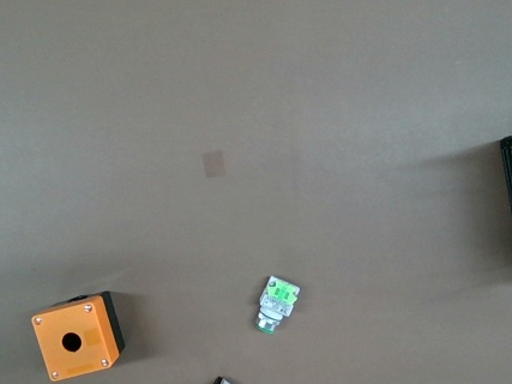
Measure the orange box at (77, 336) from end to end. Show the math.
Real size ≈ 8.7 cm
Edge pixels: (39, 347), (118, 325)
Size in pixels = sqrt((118 - 39)^2 + (347 - 325)^2) = 82 px
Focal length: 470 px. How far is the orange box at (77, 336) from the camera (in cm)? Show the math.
Distance = focal length * real size / size in pixels = 470 * 8.7 / 82 = 49.9 cm
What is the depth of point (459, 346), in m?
0.582
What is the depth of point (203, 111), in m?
0.545
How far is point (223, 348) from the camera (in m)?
0.576
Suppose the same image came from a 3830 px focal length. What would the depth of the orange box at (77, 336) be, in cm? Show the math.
Distance = focal length * real size / size in pixels = 3830 * 8.7 / 82 = 406.4 cm
